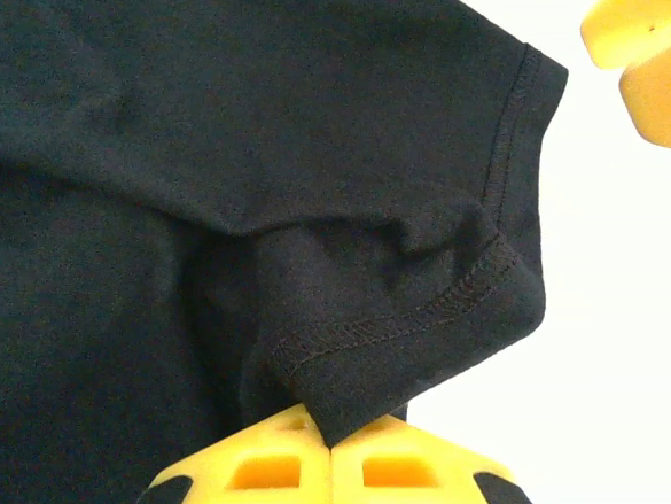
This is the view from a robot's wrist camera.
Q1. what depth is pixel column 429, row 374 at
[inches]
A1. I'd say 3.5 inches.

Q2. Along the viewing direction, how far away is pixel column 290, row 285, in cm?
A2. Pixel column 290, row 285 sits about 10.9 centimetres away.

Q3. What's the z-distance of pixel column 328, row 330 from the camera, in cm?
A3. Depth: 9.4 centimetres.

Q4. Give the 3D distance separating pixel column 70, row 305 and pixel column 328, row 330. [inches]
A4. Around 2.9 inches, point to point.

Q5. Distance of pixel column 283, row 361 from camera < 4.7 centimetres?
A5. No.

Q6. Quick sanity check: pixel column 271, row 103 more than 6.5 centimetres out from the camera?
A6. Yes.

